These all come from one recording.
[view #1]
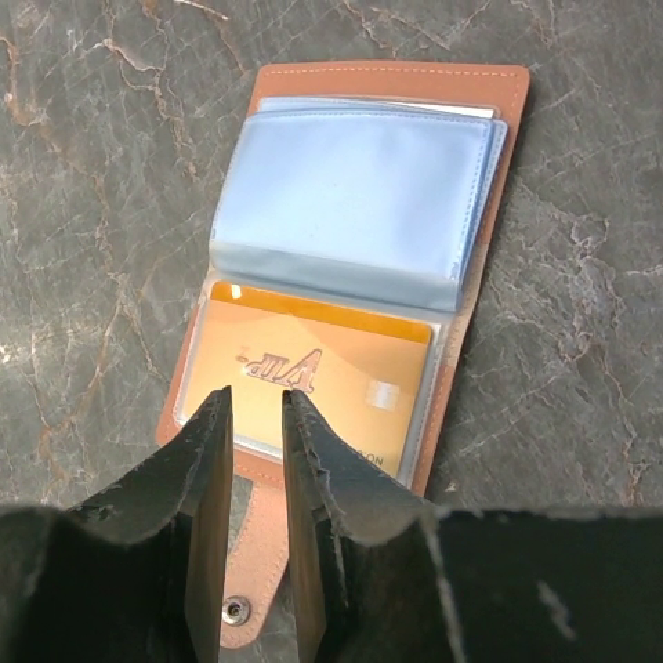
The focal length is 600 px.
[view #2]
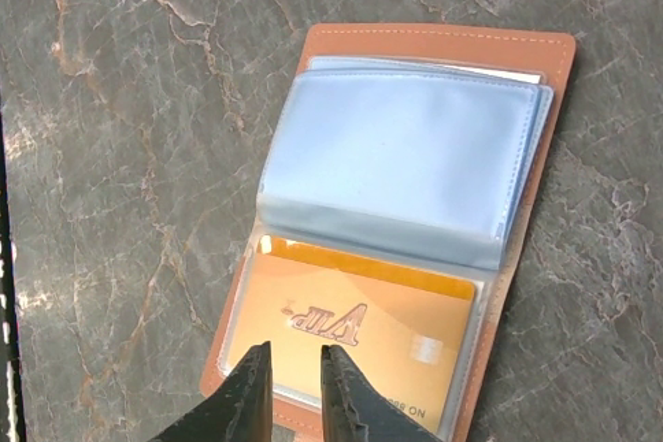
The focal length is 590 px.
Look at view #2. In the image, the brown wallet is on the right.
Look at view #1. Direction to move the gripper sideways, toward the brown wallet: right.
